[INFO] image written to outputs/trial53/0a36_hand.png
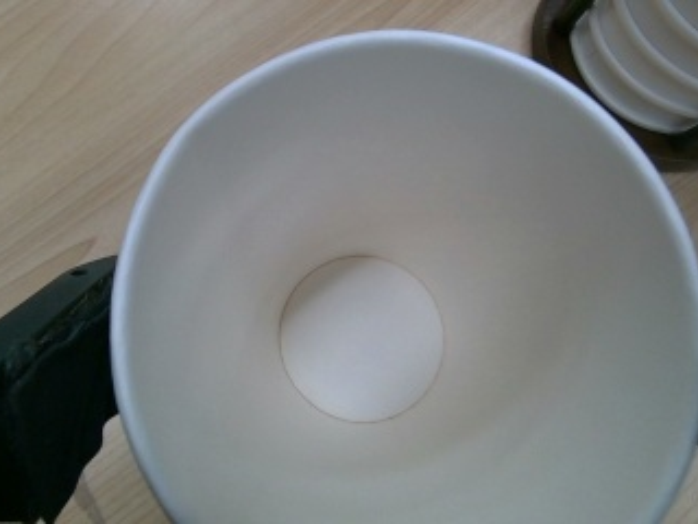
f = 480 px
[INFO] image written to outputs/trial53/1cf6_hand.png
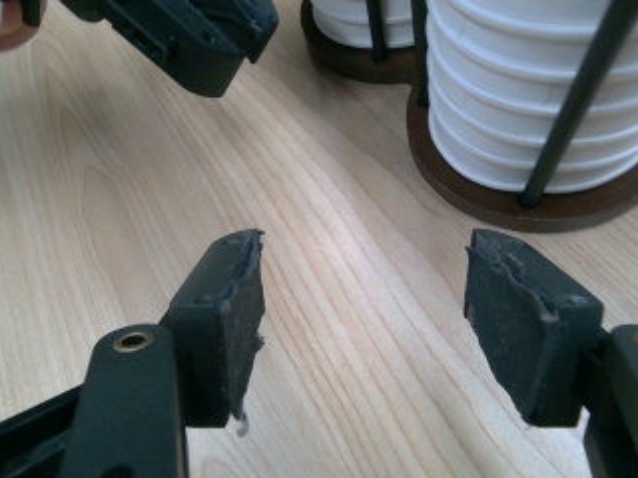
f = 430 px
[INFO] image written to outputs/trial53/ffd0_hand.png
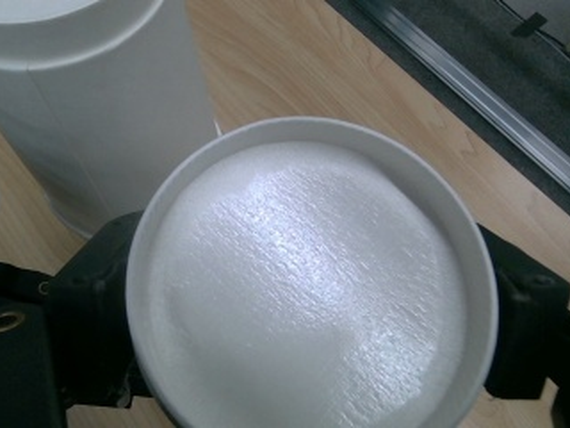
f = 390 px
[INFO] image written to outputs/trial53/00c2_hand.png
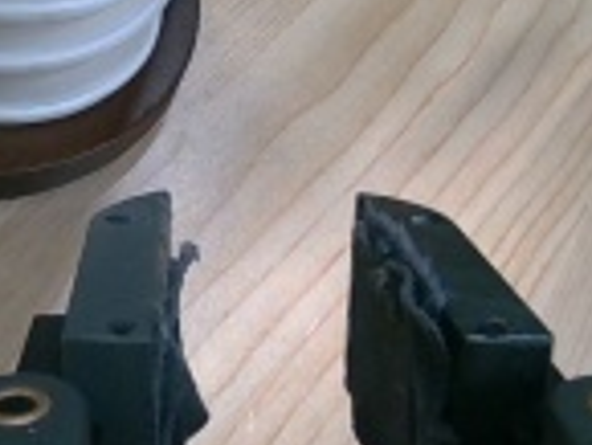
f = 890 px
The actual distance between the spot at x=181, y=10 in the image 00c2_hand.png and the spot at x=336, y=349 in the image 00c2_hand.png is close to 8.3 cm.
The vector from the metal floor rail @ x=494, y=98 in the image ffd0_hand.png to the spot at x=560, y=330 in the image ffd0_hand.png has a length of 137.4 cm.
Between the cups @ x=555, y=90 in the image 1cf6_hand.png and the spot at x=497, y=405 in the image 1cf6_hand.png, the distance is 10.3 cm.
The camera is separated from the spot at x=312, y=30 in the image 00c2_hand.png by 23.0 cm.
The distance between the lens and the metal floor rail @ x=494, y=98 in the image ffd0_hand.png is 125.1 cm.
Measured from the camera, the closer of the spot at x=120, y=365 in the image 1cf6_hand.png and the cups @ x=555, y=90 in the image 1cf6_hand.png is the spot at x=120, y=365 in the image 1cf6_hand.png.
